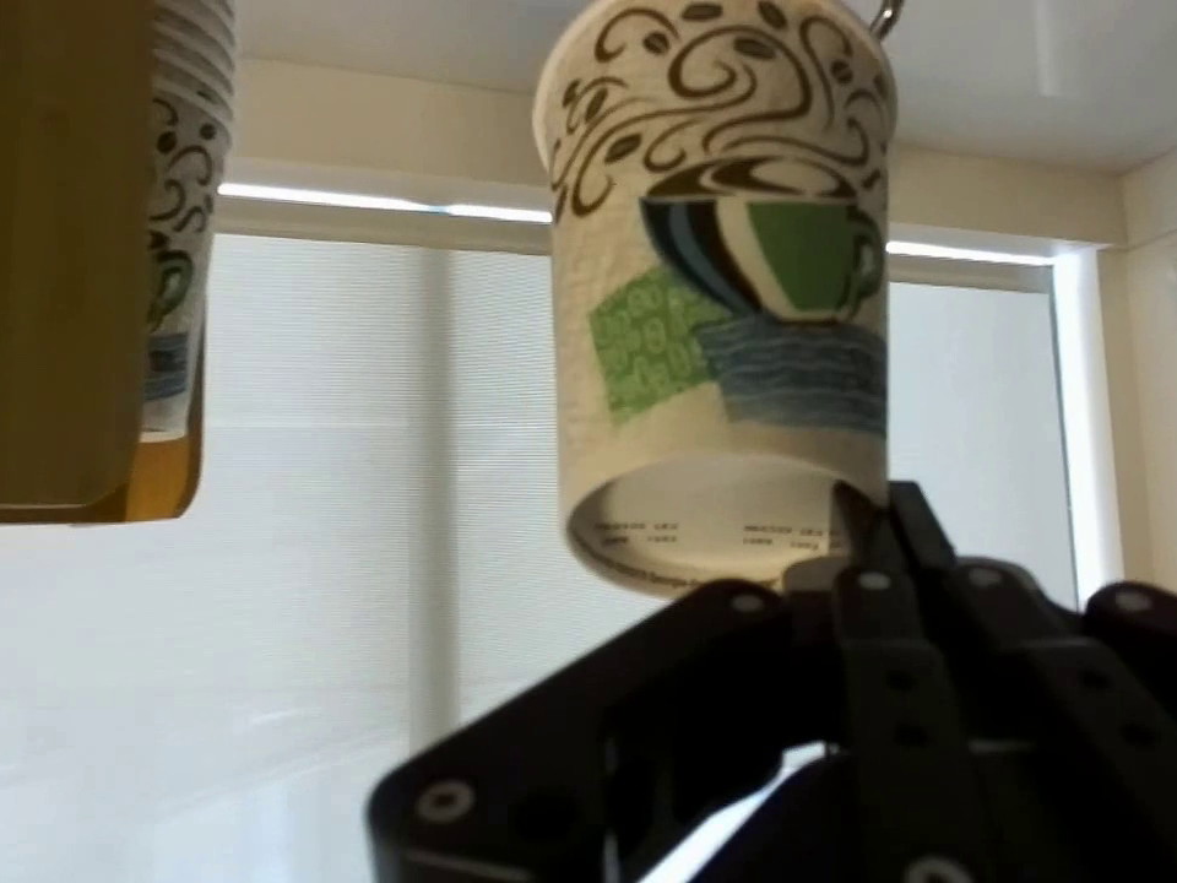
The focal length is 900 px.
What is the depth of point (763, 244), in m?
0.150
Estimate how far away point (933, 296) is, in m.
1.220
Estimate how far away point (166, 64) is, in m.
0.279
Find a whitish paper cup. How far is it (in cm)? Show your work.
Location: (189, 130)
Endpoints: (182, 435), (191, 94)
Size in pixels = √((191 - 182)² + (435 - 94)²) = 341 px
Actual size ≈ 11.3 cm
Depth = focal length · actual size / size in pixels = 900 · 11.3 / 341 = 29.8 cm
